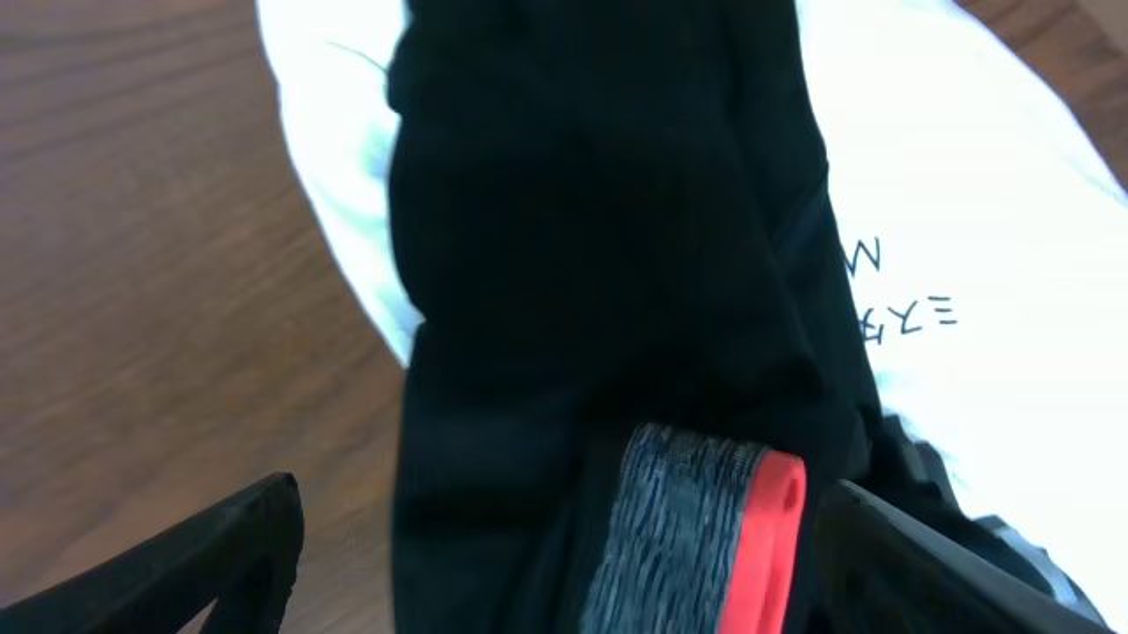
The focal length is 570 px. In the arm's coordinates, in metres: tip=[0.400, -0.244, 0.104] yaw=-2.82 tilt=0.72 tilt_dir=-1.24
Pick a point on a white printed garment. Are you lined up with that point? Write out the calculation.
White printed garment: pixel (987, 229)
Spot straight below the gripper: (561, 508)
Gap right in the picture ≈ 0.168 m
Gap up in the picture ≈ 0.105 m
Picture right, in the arm's axes = (cos(yaw), sin(yaw)) = (cos(-2.82), sin(-2.82)) = (-0.949, -0.316)
Picture up, in the arm's axes = (-sin(yaw), cos(yaw)) = (0.316, -0.949)
Move = gap right × picture right + gap up × picture up = 0.168 × (-0.949, -0.316) + 0.105 × (0.316, -0.949) = (-0.126, -0.153) m
Target = tip + move = (0.400, -0.244) + (-0.126, -0.153) = (0.274, -0.397) m
Distance to move = √((-0.126)² + (-0.153)²) = 0.198 m
Lined up (within 0.02 m)? 0.198 ≥ 0.02, so no
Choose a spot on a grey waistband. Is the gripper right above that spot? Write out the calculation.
Grey waistband: pixel (679, 527)
Spot straight below the gripper: (561, 508)
Gap right in the picture ≈ 0.031 m
Gap up in the picture ≈ -0.003 m
Picture right, in the arm's axes = (cos(yaw), sin(yaw)) = (cos(-2.82), sin(-2.82)) = (-0.949, -0.316)
Picture up, in the arm's axes = (-sin(yaw), cos(yaw)) = (0.316, -0.949)
Move = gap right × picture right + gap up × picture up = 0.031 × (-0.949, -0.316) + (-0.003) × (0.316, -0.949) = (-0.030, -0.007) m
Target = tip + move = (0.400, -0.244) + (-0.030, -0.007) = (0.370, -0.251) m
Distance to move = √((-0.030)² + (-0.007)²) = 0.031 m
Lined up (within 0.02 m)? 0.031 ≥ 0.02, so no
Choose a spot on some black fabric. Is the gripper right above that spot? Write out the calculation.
Black fabric: pixel (582, 265)
Spot straight below the gripper: (561, 508)
Gap right in the picture ≈ 0.007 m
Gap up in the picture ≈ 0.082 m
Picture right, in the arm's axes = (cos(yaw), sin(yaw)) = (cos(-2.82), sin(-2.82)) = (-0.949, -0.316)
Picture up, in the arm's axes = (-sin(yaw), cos(yaw)) = (0.316, -0.949)
Move = gap right × picture right + gap up × picture up = 0.007 × (-0.949, -0.316) + 0.082 × (0.316, -0.949) = (0.019, -0.080) m
Target = tip + move = (0.400, -0.244) + (0.019, -0.080) = (0.419, -0.324) m
Distance to move = √(0.019² + (-0.080)²) = 0.082 m
Lined up (within 0.02 m)? 0.082 ≥ 0.02, so no
